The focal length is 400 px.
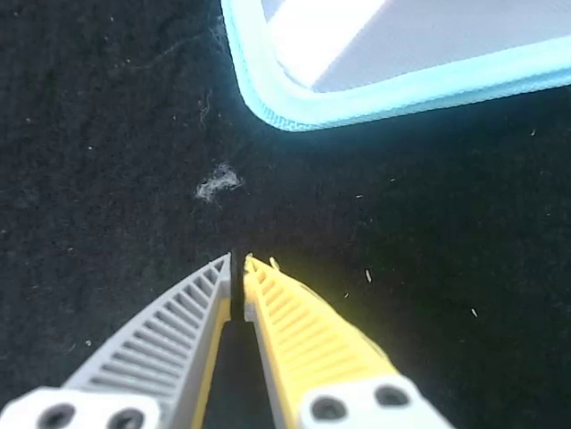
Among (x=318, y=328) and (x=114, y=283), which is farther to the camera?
(x=114, y=283)

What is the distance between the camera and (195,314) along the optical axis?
10.7 centimetres

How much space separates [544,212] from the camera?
0.523 feet

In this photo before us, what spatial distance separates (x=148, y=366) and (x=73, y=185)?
3.77 inches

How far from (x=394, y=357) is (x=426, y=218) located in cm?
5.3

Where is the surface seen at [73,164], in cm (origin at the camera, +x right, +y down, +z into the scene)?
(-7.8, -1.7, 15.7)

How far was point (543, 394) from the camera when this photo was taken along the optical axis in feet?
0.491

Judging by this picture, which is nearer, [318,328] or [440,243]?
[318,328]

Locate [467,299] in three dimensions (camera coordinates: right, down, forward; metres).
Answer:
(0.072, 0.034, 0.154)

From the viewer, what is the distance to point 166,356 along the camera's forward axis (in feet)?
0.295

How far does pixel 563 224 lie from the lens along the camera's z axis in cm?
15.9

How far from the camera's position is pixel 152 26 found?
16.6 centimetres

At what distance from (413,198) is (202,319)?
0.315 ft

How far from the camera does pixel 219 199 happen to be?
0.157 metres

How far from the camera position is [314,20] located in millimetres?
166

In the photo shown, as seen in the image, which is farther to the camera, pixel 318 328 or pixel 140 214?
pixel 140 214

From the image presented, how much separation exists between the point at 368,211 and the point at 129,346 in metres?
0.100

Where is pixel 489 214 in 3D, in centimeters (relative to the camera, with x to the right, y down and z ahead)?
(8.3, 0.2, 15.8)

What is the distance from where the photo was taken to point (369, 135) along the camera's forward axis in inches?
6.36

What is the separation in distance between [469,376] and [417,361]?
0.065ft

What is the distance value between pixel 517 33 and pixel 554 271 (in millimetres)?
98
